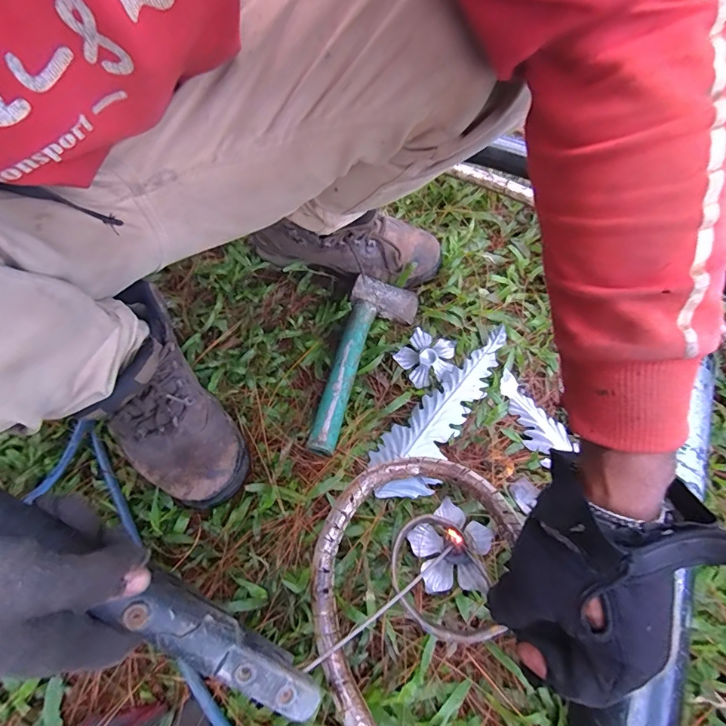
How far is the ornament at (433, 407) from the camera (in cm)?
50.5
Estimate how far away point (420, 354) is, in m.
0.549
